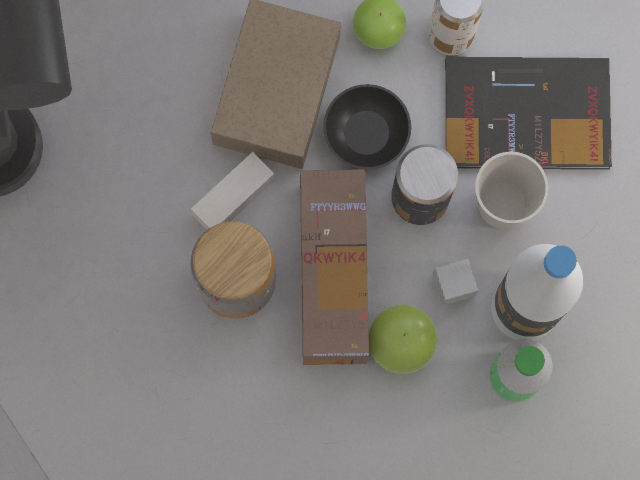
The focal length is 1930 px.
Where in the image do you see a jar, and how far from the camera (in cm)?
(234, 269), 203.6 cm

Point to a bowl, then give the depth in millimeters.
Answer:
(367, 126), 2196 millimeters

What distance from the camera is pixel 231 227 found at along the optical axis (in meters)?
2.044

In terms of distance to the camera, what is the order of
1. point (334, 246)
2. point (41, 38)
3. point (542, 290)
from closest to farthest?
point (41, 38)
point (542, 290)
point (334, 246)

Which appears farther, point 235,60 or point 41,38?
point 235,60

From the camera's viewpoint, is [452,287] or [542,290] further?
[452,287]

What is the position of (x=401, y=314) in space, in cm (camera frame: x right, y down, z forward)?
(8.8, 8.1, 209.6)

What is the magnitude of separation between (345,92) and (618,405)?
0.463 meters

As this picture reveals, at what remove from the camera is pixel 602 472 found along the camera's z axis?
2130 millimetres

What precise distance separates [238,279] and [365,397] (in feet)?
0.719

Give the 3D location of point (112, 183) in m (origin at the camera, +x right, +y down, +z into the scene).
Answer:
(-0.235, -0.064, 2.185)

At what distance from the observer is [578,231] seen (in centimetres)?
218.1

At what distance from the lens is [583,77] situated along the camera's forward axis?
2.200m

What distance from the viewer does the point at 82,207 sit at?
2179mm

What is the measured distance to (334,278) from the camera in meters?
2.095

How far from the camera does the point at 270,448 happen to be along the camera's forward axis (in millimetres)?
2131

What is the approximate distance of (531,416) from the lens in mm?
2141

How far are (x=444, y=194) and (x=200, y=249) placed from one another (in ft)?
0.874

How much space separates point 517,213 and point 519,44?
0.199m
